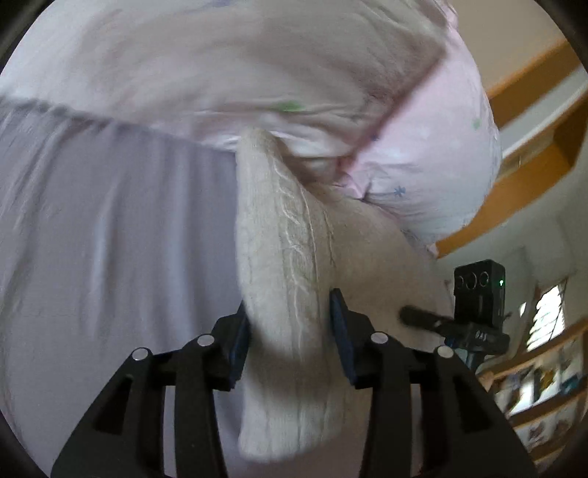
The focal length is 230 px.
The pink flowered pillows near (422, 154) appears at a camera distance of 29 cm.
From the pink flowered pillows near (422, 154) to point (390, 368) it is 34 cm.
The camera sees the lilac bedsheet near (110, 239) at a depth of 11 cm.
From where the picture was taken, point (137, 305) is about 10 cm away.
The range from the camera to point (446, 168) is 31 cm.
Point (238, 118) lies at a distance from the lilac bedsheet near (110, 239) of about 15 cm.
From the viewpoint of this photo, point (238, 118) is 18 cm away.
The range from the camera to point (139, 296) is 11 cm.
